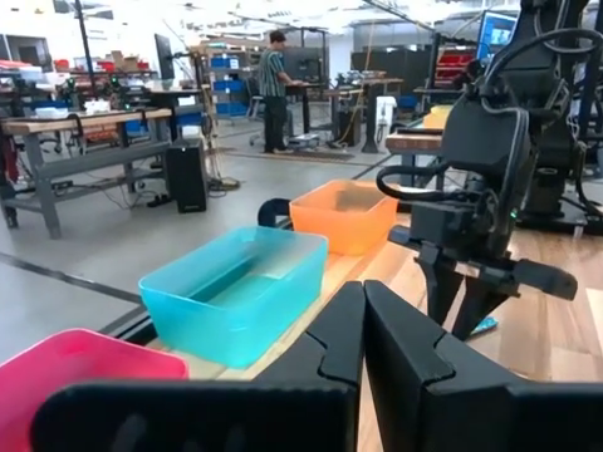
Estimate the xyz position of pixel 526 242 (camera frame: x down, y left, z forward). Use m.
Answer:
(0.026, -0.348, 0.604)

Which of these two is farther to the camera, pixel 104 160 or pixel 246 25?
pixel 246 25

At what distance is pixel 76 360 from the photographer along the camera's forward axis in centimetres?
32.2

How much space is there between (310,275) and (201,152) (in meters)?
3.389

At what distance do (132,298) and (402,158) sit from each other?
1.631 metres

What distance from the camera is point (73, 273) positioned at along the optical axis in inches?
104.71

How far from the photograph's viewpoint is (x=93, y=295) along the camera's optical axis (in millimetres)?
2365

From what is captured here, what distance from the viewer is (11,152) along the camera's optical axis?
11.868 ft

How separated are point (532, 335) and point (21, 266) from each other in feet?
10.418

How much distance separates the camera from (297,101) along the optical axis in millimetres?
5474

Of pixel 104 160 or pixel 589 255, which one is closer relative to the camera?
pixel 589 255

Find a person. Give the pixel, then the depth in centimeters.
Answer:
(279, 80), 509.1 centimeters

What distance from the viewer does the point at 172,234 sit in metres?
3.262

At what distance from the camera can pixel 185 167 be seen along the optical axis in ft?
12.072

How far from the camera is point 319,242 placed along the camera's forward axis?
48.7 cm

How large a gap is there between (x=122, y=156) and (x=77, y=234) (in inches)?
29.55

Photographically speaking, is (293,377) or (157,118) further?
(157,118)

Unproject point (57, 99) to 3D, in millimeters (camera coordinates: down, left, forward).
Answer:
(-1098, 2118, 3675)
